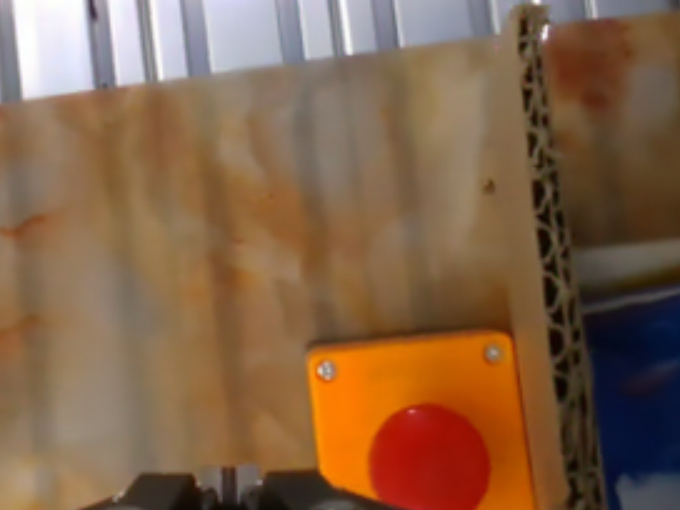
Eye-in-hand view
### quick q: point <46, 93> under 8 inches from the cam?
No.

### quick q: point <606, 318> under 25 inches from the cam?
Yes.

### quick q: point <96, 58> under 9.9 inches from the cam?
No.

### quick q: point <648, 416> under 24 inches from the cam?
Yes.

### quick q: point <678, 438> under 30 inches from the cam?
Yes.

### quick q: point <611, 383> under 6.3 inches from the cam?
No.

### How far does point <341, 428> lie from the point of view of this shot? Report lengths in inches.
15.7 inches.

